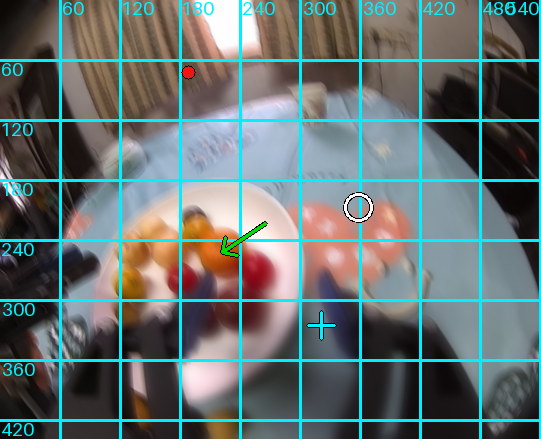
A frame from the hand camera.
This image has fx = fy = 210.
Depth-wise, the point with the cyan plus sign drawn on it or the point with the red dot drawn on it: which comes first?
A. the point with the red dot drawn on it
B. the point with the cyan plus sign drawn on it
B
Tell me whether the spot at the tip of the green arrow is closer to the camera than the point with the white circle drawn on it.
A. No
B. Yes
B
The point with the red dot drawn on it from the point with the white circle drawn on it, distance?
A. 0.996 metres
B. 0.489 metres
A
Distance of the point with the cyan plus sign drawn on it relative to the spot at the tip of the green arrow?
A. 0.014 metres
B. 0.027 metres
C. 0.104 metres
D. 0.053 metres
C
